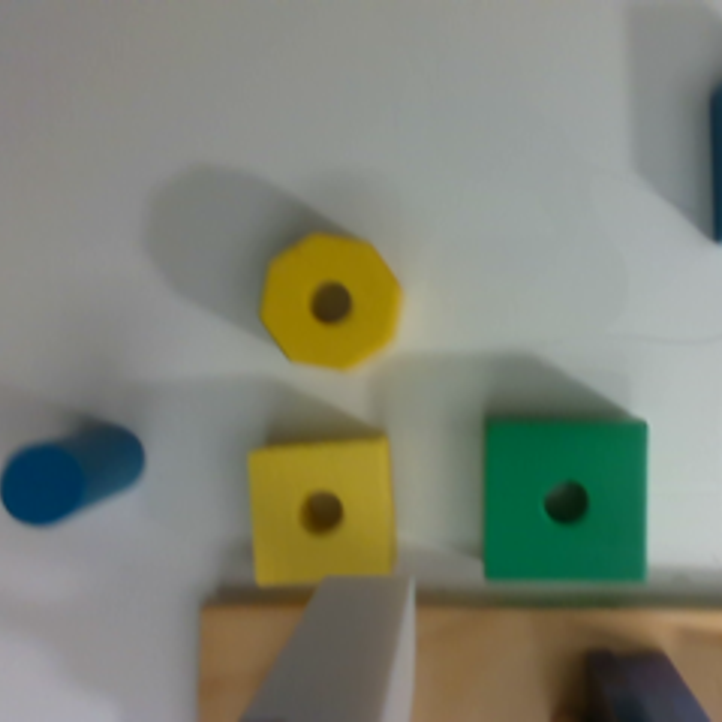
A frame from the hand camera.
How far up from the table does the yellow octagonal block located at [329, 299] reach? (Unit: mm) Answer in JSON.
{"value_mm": 31}
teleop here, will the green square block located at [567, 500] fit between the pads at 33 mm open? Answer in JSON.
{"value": false}
